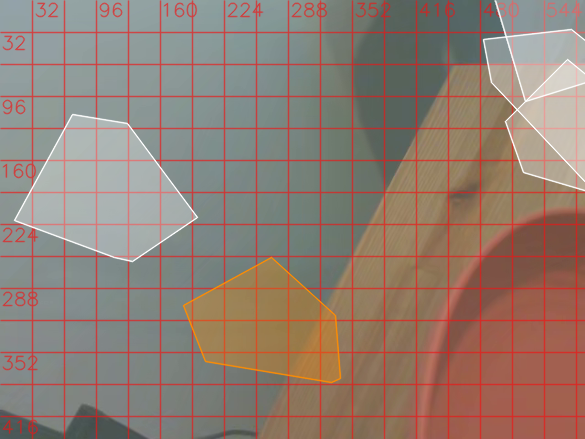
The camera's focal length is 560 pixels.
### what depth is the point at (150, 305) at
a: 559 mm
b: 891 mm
a

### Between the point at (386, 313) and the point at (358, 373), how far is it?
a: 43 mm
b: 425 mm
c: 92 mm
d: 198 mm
a

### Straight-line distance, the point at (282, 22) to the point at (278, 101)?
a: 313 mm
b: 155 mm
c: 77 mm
c

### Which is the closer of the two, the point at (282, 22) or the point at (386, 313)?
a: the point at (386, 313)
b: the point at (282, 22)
a

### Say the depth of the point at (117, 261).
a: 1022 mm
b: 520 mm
b

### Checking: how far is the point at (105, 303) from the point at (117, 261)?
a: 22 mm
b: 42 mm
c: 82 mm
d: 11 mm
b

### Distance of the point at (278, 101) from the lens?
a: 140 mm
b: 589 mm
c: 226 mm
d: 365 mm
b

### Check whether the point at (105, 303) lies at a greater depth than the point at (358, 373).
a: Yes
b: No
a

